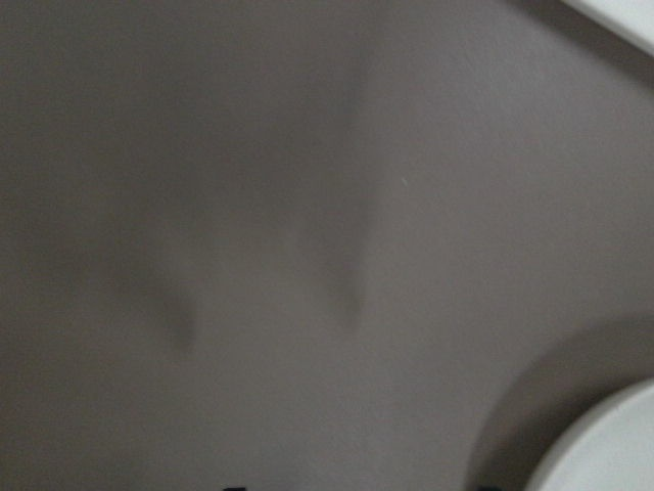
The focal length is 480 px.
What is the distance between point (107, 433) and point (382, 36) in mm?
188

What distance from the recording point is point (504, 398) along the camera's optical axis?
210mm

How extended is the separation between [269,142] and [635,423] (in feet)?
0.684

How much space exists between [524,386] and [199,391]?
0.140 metres

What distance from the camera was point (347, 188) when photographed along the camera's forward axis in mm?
190

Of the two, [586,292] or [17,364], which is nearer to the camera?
[17,364]

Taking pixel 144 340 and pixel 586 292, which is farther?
pixel 586 292

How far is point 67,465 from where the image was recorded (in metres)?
0.182

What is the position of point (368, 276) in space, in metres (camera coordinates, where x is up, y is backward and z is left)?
(-0.012, -0.195, -0.017)

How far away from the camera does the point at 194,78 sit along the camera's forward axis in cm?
17.7

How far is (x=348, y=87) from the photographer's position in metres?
0.187

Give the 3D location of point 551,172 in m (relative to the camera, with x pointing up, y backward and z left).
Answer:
(0.033, -0.205, -0.096)

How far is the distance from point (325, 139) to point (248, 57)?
0.042 metres

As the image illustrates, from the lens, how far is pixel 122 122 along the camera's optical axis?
0.572ft

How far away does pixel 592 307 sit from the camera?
0.701ft

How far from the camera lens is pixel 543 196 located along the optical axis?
8.08 inches

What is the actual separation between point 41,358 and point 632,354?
0.824 feet

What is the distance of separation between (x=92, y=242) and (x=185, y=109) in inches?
2.37

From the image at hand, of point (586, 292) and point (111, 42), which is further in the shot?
point (586, 292)

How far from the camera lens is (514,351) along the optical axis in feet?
0.686

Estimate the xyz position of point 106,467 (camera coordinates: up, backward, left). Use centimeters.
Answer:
(-8.5, -18.4, 8.6)
